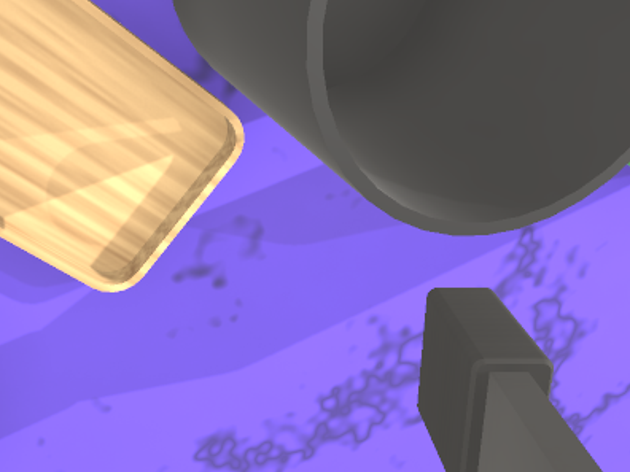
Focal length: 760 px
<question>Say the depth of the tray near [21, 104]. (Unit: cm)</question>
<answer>roughly 20.9 cm</answer>
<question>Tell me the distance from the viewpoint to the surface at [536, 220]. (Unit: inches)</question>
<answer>roughly 6.7 in</answer>
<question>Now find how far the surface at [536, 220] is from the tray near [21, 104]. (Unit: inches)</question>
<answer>roughly 5.5 in</answer>
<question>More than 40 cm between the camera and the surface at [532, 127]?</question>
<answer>nope</answer>
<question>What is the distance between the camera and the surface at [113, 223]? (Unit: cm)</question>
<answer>roughly 23.8 cm</answer>
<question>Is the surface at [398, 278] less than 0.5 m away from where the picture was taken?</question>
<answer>yep</answer>
